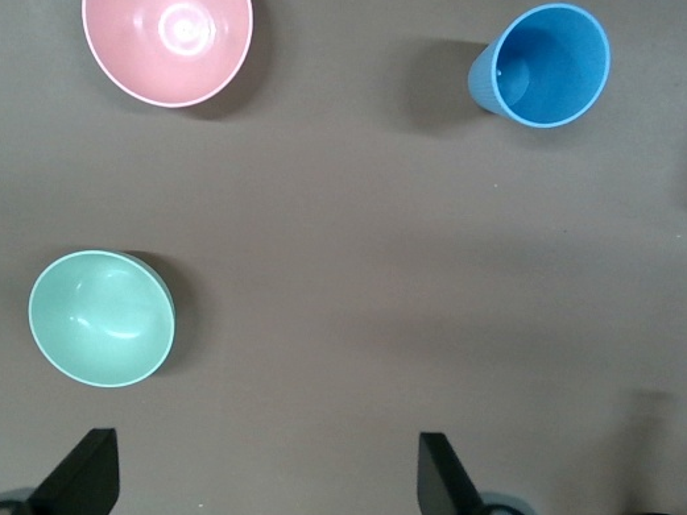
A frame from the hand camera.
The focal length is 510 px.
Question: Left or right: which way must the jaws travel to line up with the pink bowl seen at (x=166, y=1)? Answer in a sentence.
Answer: To bring the tool in line with the pink bowl seen at (x=166, y=1), nudge it left.

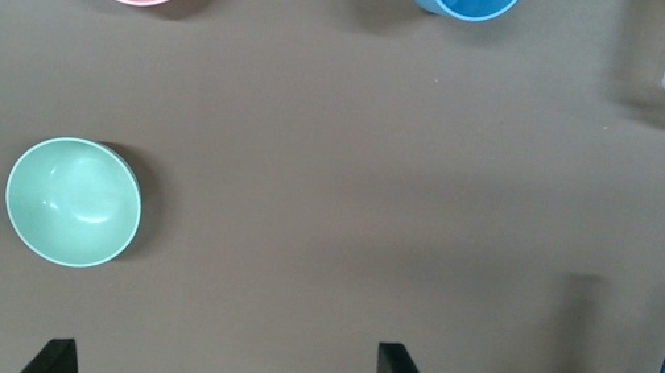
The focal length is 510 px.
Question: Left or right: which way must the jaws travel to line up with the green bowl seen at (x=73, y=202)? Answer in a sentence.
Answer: To bring the tool in line with the green bowl seen at (x=73, y=202), nudge it left.

